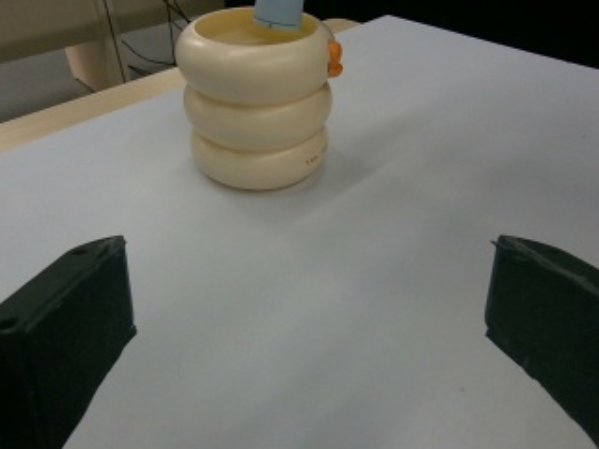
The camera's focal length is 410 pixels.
**Point (240, 369) or point (30, 305), which one's closer?**
Point (30, 305).

**Is point (285, 98) further away from the camera than point (598, 86)? Write 1 for yes and 0 for no.**
0

**Is the camera closer to point (337, 268) than to point (362, 51)? Write 1 for yes and 0 for no.**
1

**What's the z-distance of point (407, 298) from the camera (inches)?**
Around 9.1 in.

**Between point (30, 305) and point (240, 369), what's the distance (inches)?**
Around 5.9 in.

**Any idea how far point (598, 86) is from point (337, 268) (inches)?**
Around 15.0 in.

**Measure the straight-line distance from point (362, 51) to point (407, 298). Report lengths in inches.**
Around 14.0 in.

